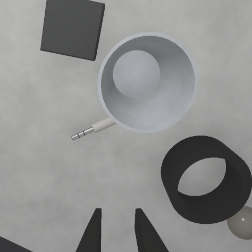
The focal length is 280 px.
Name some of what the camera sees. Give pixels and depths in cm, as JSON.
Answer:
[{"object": "plug", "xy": [95, 127], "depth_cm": 34.3}, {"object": "ball", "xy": [245, 224], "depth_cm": 36.3}, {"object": "cup", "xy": [148, 82], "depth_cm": 34.0}, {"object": "block", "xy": [72, 27], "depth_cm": 27.0}]

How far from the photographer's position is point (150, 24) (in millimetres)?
326

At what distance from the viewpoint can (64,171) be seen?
0.368m

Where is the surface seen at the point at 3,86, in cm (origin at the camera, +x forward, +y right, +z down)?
(33.2, -14.7, -4.8)

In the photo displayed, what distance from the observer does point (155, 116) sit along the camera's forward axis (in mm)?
286

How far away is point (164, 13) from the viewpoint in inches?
12.76

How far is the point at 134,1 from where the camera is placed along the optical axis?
1.044ft

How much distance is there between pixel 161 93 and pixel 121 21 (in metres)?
0.093

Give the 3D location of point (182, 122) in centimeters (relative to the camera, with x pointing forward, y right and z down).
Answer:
(36.2, 7.0, -0.4)

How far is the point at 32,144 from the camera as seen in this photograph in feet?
1.164

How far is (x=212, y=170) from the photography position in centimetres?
38.3

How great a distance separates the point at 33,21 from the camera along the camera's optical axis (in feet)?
1.034
